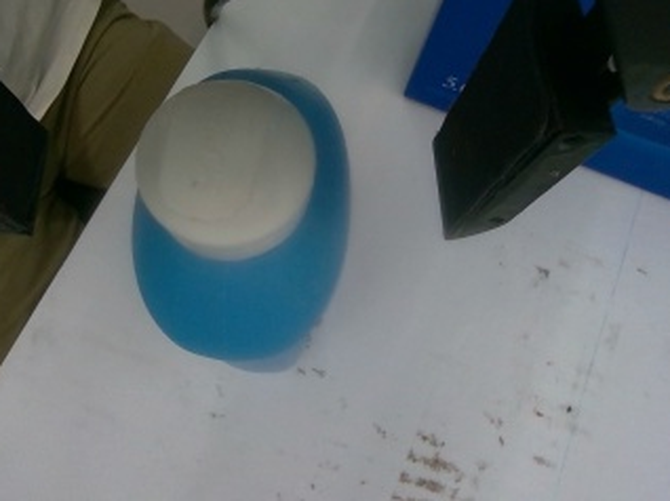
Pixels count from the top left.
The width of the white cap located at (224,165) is 3 centimeters.
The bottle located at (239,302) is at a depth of 10 centimeters.
